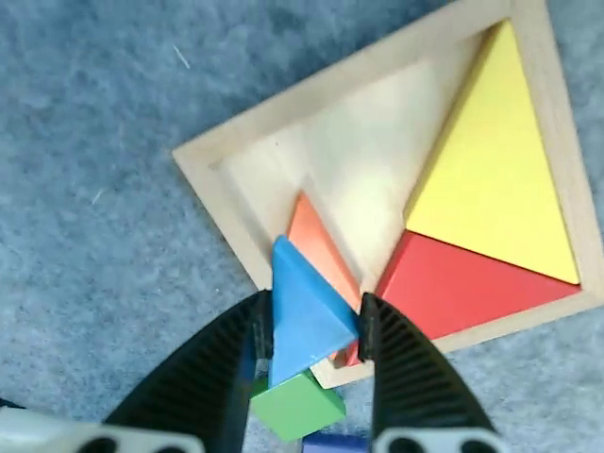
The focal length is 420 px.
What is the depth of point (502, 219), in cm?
14.5
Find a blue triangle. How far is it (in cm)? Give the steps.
Pixel: (313, 318)
Edges: (272, 311), (354, 313)
Size in pixels = √((354 - 272)² + (313 - 311)²) = 82 px
Actual size ≈ 2.3 cm
Distance from the camera = focal length × actual size / size in pixels = 420 × 2.3 / 82 = 11.8 cm
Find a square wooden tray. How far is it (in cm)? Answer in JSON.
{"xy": [349, 136], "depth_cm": 14.3}
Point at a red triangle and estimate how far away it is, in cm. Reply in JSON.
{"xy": [449, 288], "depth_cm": 15.8}
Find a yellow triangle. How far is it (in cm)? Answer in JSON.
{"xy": [485, 198], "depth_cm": 14.2}
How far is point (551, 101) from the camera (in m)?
0.13
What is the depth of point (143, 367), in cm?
20.0
